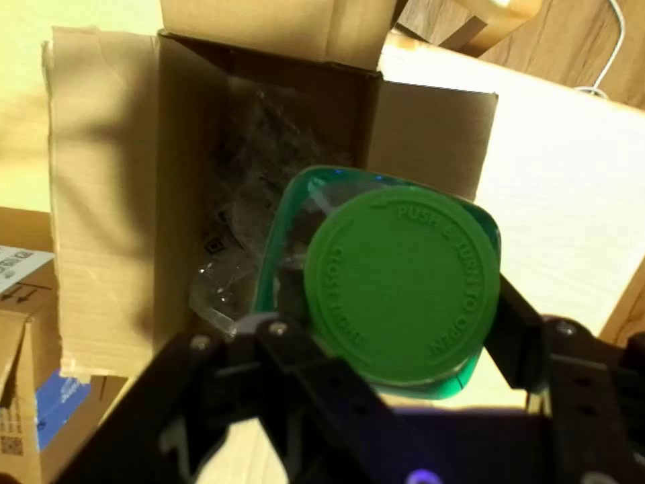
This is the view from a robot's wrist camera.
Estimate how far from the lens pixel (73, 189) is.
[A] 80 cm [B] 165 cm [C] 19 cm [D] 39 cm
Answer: [D] 39 cm
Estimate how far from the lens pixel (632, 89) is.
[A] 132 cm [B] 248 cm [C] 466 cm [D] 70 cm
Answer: [A] 132 cm
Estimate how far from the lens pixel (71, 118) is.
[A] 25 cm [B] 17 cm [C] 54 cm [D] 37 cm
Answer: [D] 37 cm
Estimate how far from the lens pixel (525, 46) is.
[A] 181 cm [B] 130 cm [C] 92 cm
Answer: [B] 130 cm
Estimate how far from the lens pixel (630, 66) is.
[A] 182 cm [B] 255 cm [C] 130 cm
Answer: [C] 130 cm
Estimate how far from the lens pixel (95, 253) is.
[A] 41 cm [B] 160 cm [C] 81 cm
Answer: [A] 41 cm
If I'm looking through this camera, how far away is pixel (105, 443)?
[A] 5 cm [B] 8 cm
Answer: [B] 8 cm
